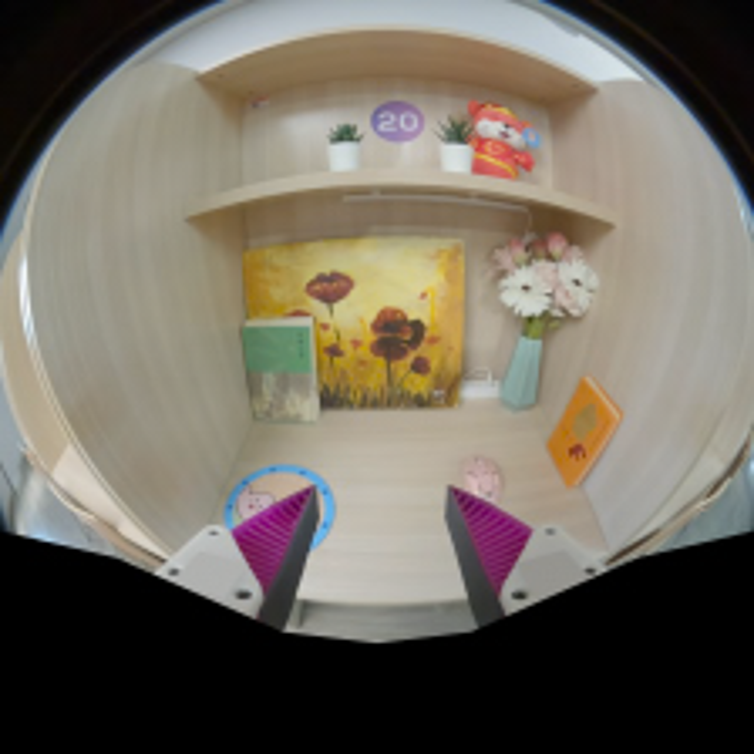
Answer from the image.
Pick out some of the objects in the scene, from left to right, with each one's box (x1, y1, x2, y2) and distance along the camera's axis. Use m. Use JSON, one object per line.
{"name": "yellow flower painting", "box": [242, 236, 465, 407], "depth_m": 0.626}
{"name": "green book", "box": [242, 316, 320, 421], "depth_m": 0.637}
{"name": "potted succulent plant", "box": [330, 125, 364, 172], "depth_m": 0.360}
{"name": "potted succulent plant", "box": [434, 118, 475, 172], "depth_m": 0.333}
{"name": "white power strip", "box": [461, 380, 502, 401], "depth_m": 0.734}
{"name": "pink round object", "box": [461, 454, 502, 505], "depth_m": 0.500}
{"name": "pink and white flower", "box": [491, 246, 515, 276], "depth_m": 0.541}
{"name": "pink and white flower", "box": [498, 266, 552, 316], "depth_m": 0.509}
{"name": "light blue vase", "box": [502, 337, 542, 411], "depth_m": 0.630}
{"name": "pink and white flower", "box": [508, 239, 532, 266], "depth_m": 0.503}
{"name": "pink and white flower", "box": [525, 239, 549, 259], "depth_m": 0.515}
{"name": "pink and white flower", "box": [532, 259, 559, 289], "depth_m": 0.469}
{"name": "pink and white flower", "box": [545, 232, 569, 263], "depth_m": 0.455}
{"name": "orange book", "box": [549, 377, 623, 488], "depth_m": 0.433}
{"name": "pink and white flower", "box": [552, 286, 582, 316], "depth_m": 0.471}
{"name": "pink and white flower", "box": [562, 246, 586, 263], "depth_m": 0.462}

